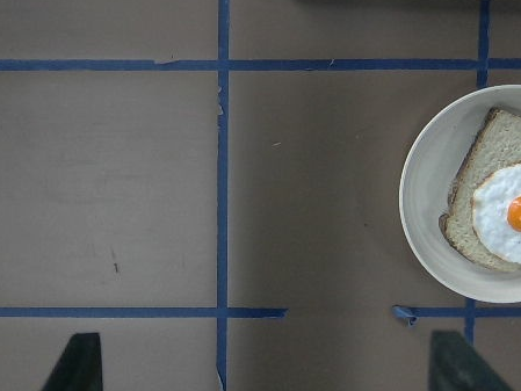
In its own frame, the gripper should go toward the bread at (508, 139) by 250 mm to the right and 35 mm up.
